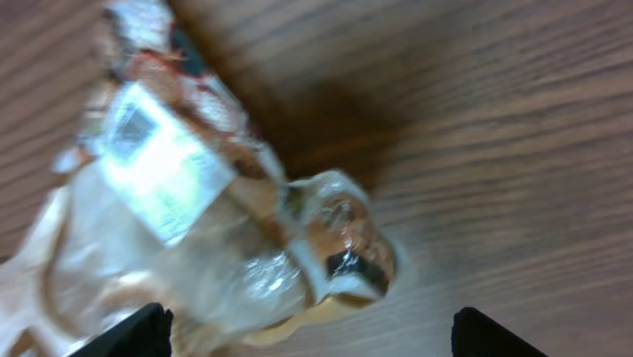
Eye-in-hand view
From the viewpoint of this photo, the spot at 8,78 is 18.3cm away.
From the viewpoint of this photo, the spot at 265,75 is 16.9cm away.
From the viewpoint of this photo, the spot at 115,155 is 14.5cm away.
